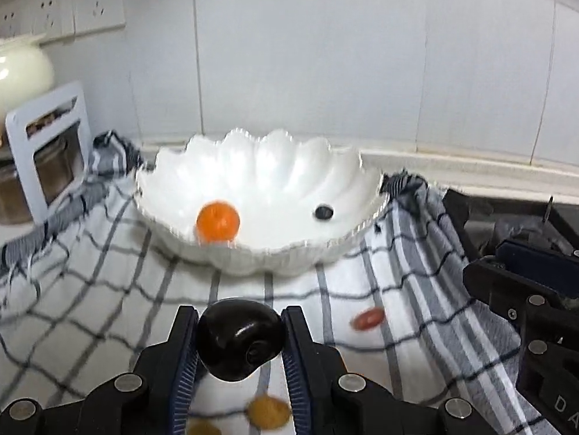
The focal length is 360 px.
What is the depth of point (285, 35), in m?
0.447
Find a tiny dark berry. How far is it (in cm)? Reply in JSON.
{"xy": [323, 212], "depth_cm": 41.8}
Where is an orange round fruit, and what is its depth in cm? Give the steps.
Position in the image: (218, 220)
Opposite edges: (196, 221), (239, 221)
Size in the image = 239 − 196 = 43 px
Real size ≈ 4.6 cm
Depth = focal length × real size ÷ size in the image = 360 × 4.6 ÷ 43 = 38.5 cm
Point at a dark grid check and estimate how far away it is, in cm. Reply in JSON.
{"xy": [69, 324], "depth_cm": 29.9}
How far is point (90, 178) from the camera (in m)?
0.499
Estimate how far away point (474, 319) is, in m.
0.250
